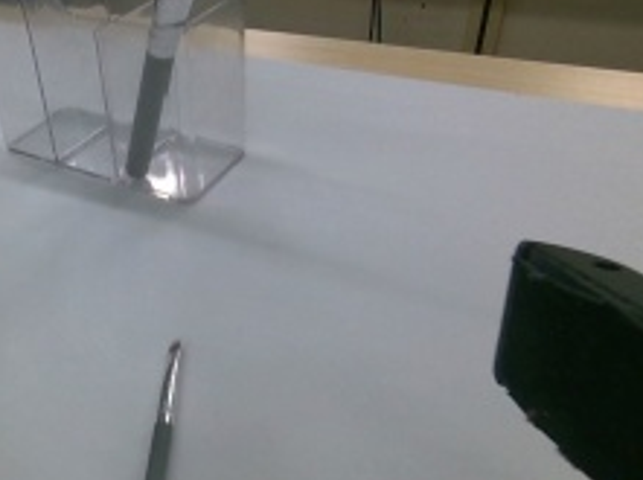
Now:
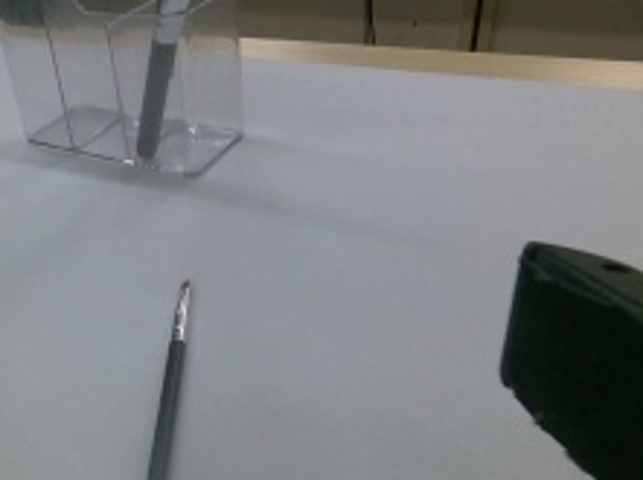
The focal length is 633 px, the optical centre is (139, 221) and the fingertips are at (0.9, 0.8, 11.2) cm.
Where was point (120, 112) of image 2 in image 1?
[108, 119]
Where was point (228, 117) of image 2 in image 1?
[228, 136]
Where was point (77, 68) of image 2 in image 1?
[61, 73]
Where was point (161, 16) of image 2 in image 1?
[157, 26]
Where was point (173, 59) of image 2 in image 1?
[169, 75]
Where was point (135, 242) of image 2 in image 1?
[121, 283]
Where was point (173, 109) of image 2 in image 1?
[168, 122]
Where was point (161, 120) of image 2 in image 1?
[154, 137]
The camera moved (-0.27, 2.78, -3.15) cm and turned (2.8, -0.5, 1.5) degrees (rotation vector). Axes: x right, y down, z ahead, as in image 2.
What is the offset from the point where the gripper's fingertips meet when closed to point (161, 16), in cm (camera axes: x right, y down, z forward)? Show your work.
Match in image 1: (157, 26)
Lens distortion: small
Without the rotation = (157, 26) rotated by (-2.8, 0.5, -1.5) degrees = (158, 59)
Shift in y = 59 - 16 = 43 px
Pixels from centre = 59 - 221 = -162 px
Depth = (focal length * move down - pixels from centre * move ahead) / shift = (633 * 2.78 - (-162) * (-3.15)) / 43 = (1759.74 - 510.3) / 43 = 1249.44 / 43 = 29.1 cm
Right of the camera = (x - centre x) * depth / focal length = (161 - 139) * 29.1 / 633 = 1.0 cm
Down from the camera = (y - centre y) * depth / focal length = (16 - 221) * 29.1 / 633 = -9.4 cm
Offset = (right, down, depth) - fingertips = (1.0, -9.4, 29.1) - (0.9, 0.8, 11.2) = (0.1, -10.2, 17.9) cm
Between the fingers? no
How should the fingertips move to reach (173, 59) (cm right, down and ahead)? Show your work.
Match in image 1: (169, 75)
Lens distortion: small
Without the rotation = (169, 75) rotated by (-2.8, 0.5, -1.5) degrees = (171, 106)
Shift in y = 106 - 59 = 47 px
Pixels from centre = 106 - 221 = -115 px
Depth = (focal length * move down - pixels from centre * move ahead) / shift = (633 * 2.78 - (-115) * (-3.15)) / 47 = (1759.74 - 362.25) / 47 = 1397.49 / 47 = 29.7 cm
Right of the camera = (x - centre x) * depth / focal length = (173 - 139) * 29.7 / 633 = 1.6 cm
Down from the camera = (y - centre y) * depth / focal length = (59 - 221) * 29.7 / 633 = -7.6 cm
Offset = (right, down, depth) - fingertips = (1.6, -7.6, 29.7) - (0.9, 0.8, 11.2) = (0.7, -8.4, 18.5) cm
Between the fingers? no
